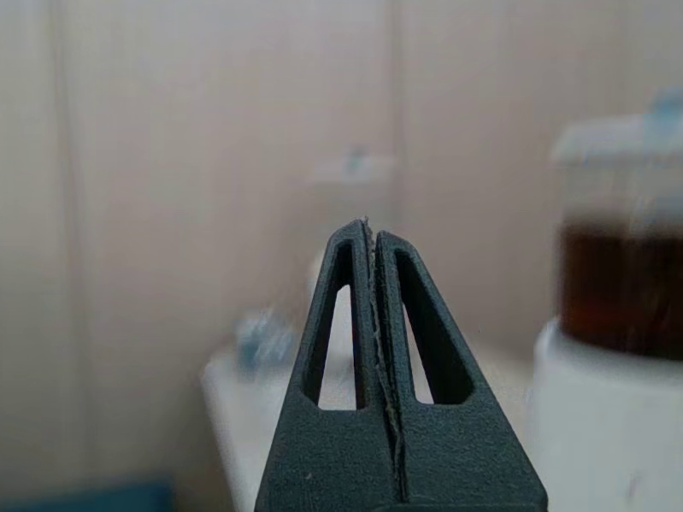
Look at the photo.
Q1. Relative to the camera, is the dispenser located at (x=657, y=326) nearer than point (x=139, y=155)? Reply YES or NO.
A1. YES

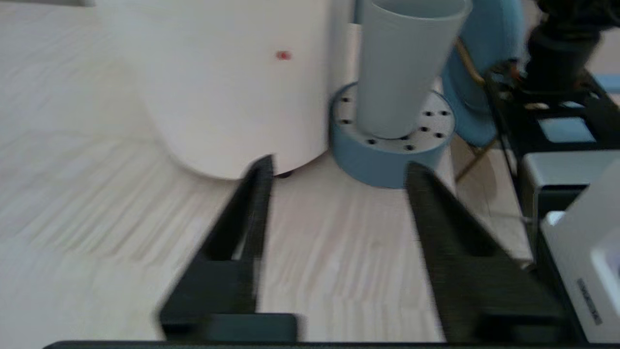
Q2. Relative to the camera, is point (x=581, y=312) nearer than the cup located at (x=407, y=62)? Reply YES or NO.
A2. NO

